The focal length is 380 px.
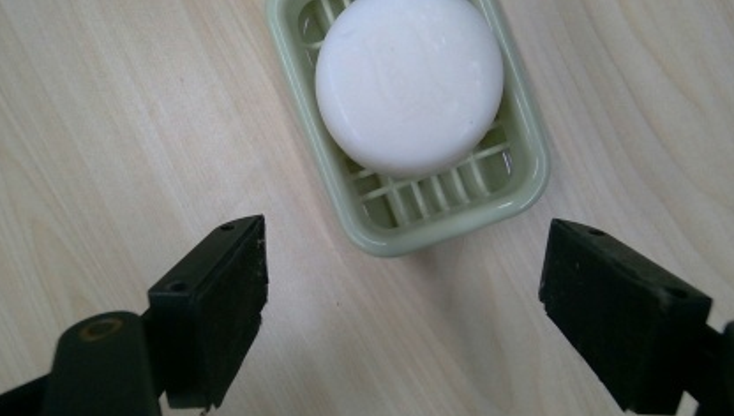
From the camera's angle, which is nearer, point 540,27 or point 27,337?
point 540,27

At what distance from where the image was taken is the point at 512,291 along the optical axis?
0.587 ft

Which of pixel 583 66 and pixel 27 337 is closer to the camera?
pixel 583 66

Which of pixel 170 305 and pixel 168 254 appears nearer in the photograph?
pixel 170 305

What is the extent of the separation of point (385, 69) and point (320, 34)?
61mm

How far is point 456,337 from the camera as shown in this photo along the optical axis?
18.1 cm

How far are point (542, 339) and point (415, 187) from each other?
95 mm

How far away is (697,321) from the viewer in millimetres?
62

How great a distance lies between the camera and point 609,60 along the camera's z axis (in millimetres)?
171

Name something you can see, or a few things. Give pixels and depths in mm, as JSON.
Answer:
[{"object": "round white soap bar", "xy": [410, 81], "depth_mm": 125}, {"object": "pale green slotted soap dish", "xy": [512, 187], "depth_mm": 150}]

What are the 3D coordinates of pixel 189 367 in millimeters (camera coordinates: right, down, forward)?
(-31, 28, 66)

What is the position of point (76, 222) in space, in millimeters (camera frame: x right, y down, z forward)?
(-148, 8, 193)

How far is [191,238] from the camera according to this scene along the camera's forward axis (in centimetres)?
18.9

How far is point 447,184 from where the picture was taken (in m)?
0.162

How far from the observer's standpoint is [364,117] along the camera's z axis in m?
0.127

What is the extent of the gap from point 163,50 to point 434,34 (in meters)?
0.138

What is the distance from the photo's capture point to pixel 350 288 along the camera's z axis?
184mm

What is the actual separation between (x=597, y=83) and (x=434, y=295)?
121 millimetres
